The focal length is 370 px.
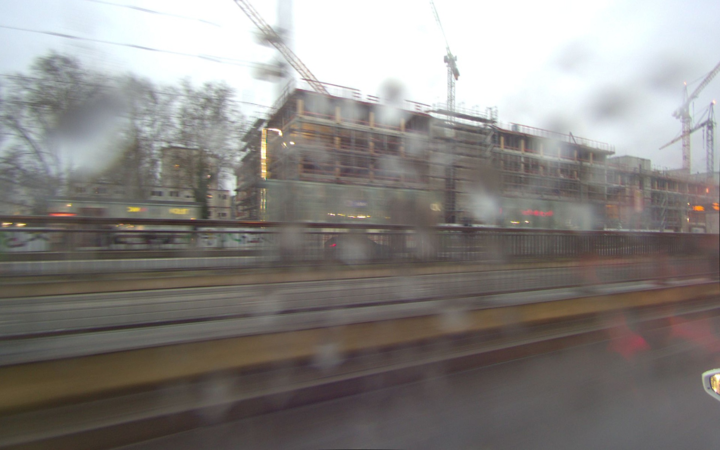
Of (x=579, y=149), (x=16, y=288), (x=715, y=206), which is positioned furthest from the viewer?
(x=715, y=206)

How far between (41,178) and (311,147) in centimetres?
3277

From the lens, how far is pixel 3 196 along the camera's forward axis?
141 ft

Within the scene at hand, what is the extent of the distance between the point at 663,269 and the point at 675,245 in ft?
2.39

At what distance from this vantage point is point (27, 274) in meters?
8.27

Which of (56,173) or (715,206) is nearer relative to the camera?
(715,206)

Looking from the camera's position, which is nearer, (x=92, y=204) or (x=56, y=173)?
(x=92, y=204)

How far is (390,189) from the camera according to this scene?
553 inches

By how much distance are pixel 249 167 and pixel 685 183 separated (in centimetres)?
6227

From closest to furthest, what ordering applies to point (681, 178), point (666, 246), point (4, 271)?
1. point (666, 246)
2. point (4, 271)
3. point (681, 178)

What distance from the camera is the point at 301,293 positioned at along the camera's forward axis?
9.40 meters

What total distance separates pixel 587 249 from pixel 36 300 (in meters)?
10.1

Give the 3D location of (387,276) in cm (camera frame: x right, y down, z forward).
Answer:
(73, 137, 1082)

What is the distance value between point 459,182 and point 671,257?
55825 millimetres

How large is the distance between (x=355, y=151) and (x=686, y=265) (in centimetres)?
4528

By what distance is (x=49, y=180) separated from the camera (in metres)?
45.4

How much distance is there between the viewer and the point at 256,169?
2621 inches

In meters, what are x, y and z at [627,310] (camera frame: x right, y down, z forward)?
(4.59, 1.38, 6.41)

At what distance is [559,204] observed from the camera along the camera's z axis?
19196mm

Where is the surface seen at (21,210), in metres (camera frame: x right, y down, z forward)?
(-50.26, -2.41, 54.39)

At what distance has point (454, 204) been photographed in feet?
201

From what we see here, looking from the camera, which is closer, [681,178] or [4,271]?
[4,271]

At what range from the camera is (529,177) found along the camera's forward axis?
2819 inches
